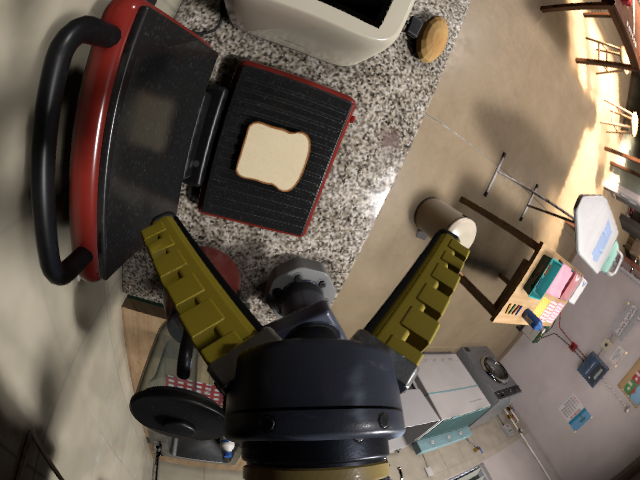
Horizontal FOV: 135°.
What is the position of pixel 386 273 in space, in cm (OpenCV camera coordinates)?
(47.7, 24.0, 189.7)

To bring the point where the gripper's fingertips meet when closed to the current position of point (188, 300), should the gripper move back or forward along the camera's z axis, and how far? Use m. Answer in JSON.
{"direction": "back", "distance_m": 0.045}

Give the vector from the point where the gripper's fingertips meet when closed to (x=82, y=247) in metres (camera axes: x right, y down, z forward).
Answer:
(-0.235, 0.010, 0.077)

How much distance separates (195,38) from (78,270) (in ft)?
0.92

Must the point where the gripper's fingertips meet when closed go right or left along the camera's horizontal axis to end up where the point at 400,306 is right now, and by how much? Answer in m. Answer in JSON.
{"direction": "right", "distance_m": 0.032}

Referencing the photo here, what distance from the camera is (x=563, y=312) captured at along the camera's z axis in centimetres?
250.1

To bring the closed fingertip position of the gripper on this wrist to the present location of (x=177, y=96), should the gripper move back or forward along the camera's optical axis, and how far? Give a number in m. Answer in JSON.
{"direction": "forward", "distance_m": 0.139}

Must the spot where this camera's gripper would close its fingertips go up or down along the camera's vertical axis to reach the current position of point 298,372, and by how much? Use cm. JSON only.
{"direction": "down", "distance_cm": 3.1}

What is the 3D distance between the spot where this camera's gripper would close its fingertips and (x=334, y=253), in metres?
0.52

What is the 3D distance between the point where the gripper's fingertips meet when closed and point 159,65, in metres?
0.24

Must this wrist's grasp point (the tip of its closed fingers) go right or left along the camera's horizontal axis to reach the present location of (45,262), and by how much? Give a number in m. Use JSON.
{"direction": "left", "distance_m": 0.216}

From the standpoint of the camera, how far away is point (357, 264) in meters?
1.80

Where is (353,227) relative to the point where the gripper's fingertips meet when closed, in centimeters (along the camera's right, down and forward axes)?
(8.2, -2.7, 49.5)

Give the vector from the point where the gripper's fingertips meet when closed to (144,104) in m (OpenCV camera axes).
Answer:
(-0.166, -0.130, 0.080)

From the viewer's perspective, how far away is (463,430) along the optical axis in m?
2.04

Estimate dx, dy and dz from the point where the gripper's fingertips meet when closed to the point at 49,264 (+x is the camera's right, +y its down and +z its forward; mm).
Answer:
(-214, 22, 18)

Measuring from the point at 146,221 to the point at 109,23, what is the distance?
0.803ft

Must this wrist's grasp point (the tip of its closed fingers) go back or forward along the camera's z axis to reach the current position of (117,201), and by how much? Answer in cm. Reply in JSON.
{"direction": "forward", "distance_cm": 9.6}

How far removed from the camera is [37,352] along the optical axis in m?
0.20

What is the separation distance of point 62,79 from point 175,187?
27.9cm
